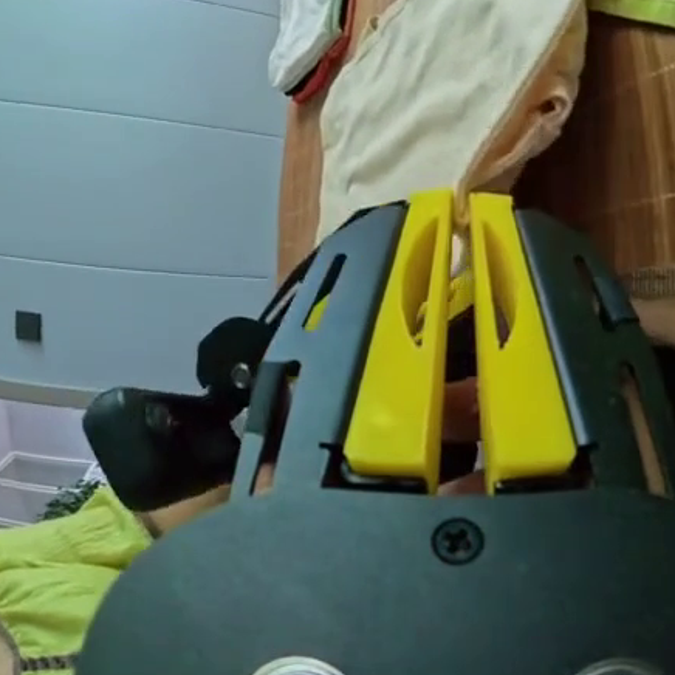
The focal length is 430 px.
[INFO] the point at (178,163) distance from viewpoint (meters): 1.956
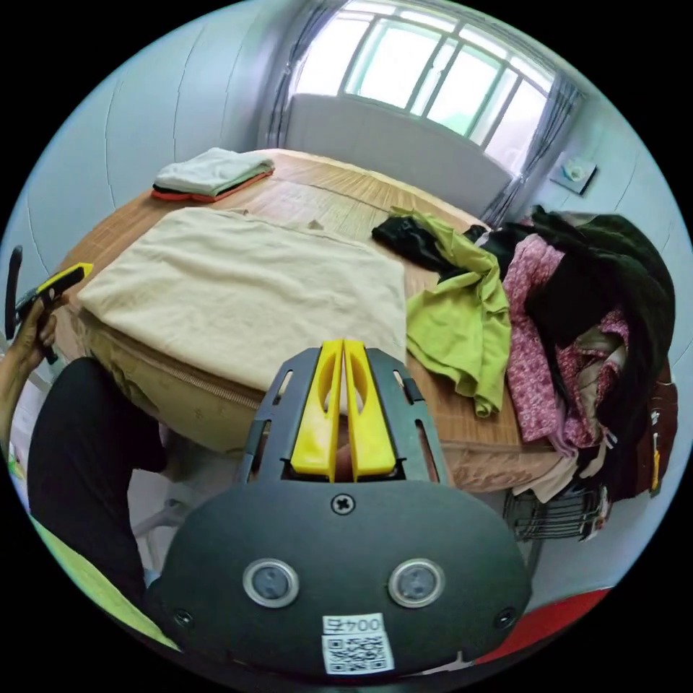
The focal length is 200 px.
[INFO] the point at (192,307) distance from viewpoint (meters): 0.292
